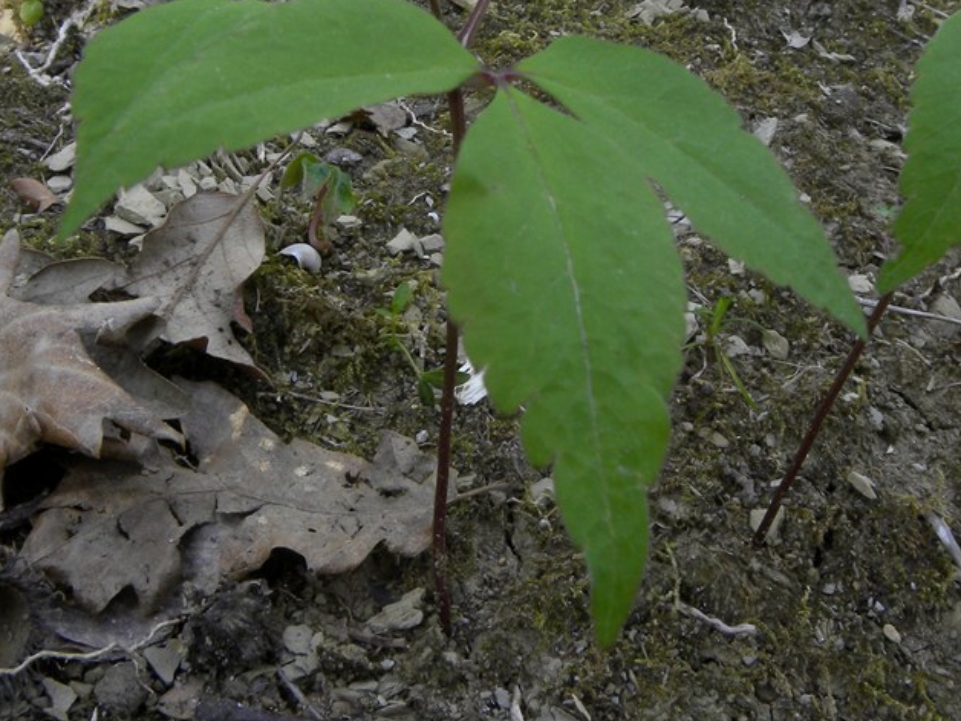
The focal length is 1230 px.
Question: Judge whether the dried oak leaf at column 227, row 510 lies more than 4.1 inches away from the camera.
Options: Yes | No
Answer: Yes

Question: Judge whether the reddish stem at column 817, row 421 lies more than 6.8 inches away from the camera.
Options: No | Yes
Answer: Yes

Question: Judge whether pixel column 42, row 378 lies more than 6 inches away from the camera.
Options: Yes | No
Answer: Yes

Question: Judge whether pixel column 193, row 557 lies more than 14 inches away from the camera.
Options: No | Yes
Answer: No

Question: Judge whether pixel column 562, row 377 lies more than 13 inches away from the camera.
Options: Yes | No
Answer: No

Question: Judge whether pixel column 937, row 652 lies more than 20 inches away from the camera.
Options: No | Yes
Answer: No

